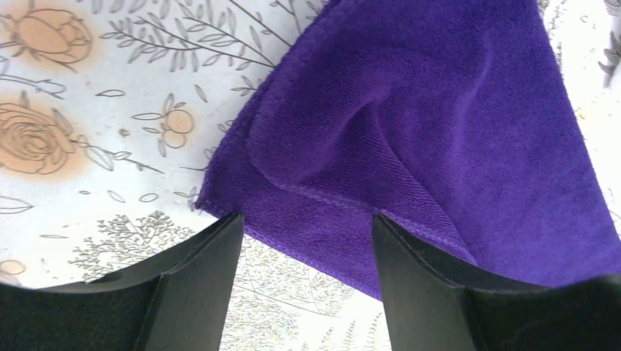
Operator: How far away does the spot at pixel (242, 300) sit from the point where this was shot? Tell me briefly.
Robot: Close to 18.0 centimetres.
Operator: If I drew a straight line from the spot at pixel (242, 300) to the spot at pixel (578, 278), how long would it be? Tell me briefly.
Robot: Straight line: 29.0 centimetres.
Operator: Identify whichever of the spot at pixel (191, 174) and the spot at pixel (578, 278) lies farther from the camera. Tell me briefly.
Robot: The spot at pixel (578, 278), by depth.
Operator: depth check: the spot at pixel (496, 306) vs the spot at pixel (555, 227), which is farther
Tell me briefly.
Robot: the spot at pixel (555, 227)
